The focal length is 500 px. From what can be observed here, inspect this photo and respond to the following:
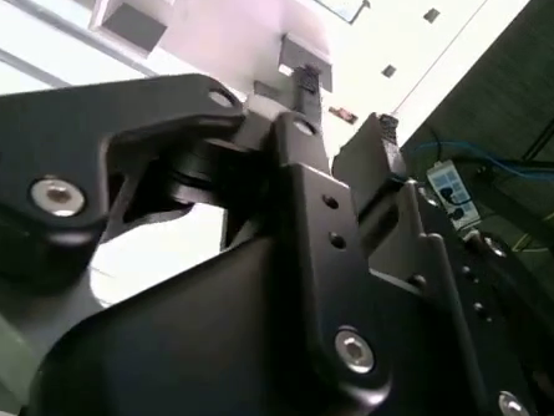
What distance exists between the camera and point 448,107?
1.18 meters

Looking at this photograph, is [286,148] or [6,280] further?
[286,148]

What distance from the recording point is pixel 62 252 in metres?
0.07

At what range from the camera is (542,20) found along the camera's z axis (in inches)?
40.97

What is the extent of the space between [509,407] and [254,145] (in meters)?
0.07

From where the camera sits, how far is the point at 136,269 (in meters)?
0.44

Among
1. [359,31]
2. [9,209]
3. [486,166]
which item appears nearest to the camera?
[9,209]

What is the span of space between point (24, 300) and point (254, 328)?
3.2 cm

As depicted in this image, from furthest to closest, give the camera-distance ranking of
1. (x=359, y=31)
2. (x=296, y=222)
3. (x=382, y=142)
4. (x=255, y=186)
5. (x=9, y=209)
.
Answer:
(x=359, y=31)
(x=382, y=142)
(x=255, y=186)
(x=296, y=222)
(x=9, y=209)

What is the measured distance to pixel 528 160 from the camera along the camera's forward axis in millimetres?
1237

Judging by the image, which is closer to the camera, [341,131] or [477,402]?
[477,402]

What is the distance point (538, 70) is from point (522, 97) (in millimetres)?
71

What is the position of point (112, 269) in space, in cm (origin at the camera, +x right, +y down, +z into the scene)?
(-14.4, 5.4, 43.8)

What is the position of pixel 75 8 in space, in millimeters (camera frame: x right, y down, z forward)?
(-116, -115, 292)

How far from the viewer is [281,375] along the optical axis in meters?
0.07

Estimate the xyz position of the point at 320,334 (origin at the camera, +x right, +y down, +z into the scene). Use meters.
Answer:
(0.006, 0.018, 0.068)

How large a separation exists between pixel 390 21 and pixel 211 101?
0.703 ft

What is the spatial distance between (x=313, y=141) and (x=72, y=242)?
64 mm

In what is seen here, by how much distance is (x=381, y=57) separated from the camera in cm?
30.5

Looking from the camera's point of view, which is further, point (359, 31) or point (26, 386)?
point (359, 31)

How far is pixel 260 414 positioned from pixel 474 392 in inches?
1.40

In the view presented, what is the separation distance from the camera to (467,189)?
1.33 m

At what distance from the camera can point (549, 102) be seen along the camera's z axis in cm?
115.6
